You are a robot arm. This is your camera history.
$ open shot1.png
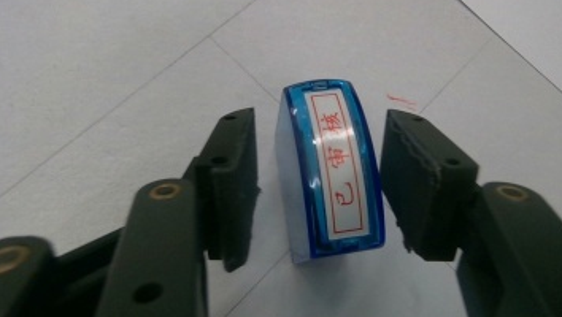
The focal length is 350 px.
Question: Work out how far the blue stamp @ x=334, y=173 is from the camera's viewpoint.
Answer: around 0.083 m

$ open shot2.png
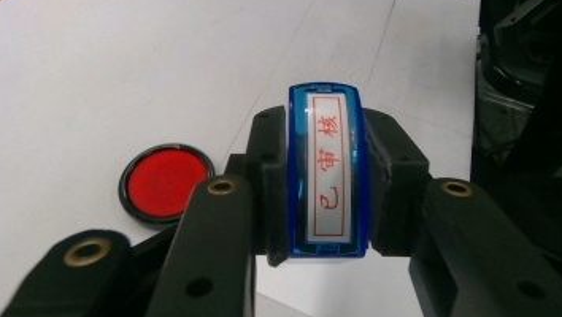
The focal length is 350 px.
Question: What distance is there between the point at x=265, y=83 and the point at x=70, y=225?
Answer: around 0.199 m

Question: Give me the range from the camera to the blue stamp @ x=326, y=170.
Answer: around 0.090 m

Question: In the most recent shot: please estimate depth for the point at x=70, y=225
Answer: around 0.243 m

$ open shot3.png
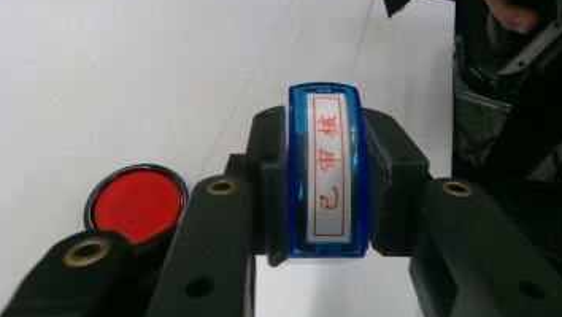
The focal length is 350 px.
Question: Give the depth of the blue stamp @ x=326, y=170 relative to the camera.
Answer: around 0.090 m

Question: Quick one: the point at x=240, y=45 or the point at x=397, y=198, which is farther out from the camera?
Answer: the point at x=240, y=45

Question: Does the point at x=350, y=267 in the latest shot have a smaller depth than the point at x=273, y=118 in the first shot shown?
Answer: no

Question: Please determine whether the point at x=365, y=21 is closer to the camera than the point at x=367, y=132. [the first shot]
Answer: no

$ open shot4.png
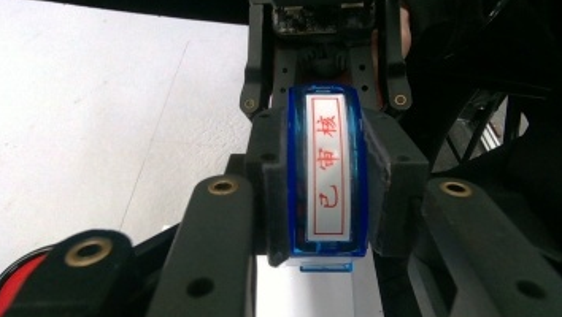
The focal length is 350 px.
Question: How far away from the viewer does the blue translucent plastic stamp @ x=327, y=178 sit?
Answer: around 0.089 m

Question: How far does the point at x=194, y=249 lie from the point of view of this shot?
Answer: around 0.061 m

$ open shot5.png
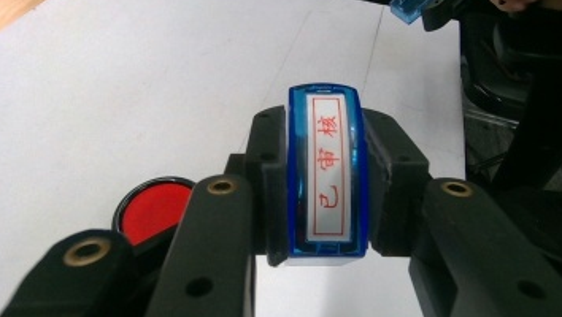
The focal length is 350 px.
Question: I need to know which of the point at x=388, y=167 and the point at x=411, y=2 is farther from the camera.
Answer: the point at x=411, y=2

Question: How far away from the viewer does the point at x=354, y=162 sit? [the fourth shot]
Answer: around 0.090 m

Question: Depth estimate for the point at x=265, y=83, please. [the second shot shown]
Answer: around 0.334 m

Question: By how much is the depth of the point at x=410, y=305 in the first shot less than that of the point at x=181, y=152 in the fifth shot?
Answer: 0.171 m

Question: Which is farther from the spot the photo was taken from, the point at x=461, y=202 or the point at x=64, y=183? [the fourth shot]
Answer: the point at x=64, y=183

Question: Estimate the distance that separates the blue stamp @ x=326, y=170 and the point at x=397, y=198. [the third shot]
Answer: around 0.019 m

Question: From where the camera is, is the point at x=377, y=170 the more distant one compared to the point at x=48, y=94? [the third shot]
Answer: no

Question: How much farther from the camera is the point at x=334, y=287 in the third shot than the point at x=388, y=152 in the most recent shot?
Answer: 0.143 m

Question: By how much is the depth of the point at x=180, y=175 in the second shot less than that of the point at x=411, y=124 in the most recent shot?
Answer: 0.080 m

